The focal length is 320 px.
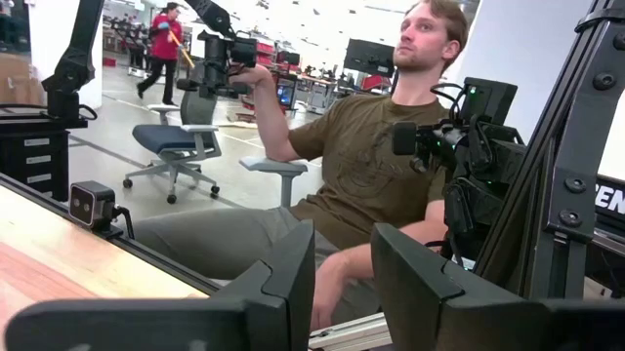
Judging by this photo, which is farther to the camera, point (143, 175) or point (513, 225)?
point (143, 175)

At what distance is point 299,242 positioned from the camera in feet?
0.288

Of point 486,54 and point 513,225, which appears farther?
point 486,54

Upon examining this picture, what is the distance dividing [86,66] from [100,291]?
62.0cm

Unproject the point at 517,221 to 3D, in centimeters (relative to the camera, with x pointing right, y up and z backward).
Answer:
(12.2, -2.6, -19.0)

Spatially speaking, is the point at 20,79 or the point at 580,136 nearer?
the point at 580,136

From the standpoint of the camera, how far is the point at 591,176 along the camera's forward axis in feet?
0.509

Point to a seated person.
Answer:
(371, 167)

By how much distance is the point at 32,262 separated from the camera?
324mm

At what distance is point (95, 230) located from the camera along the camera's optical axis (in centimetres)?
40.2

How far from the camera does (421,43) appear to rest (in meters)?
0.672

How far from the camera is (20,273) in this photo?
1.012ft

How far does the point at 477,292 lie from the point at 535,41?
10.383 feet

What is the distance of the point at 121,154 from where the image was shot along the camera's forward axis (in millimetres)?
2765

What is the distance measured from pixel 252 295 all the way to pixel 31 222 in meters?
0.465

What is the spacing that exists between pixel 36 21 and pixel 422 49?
13.907 feet

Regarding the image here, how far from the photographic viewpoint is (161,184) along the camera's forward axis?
2447 mm

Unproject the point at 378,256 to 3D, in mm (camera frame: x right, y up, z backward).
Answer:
(19, -24, -95)
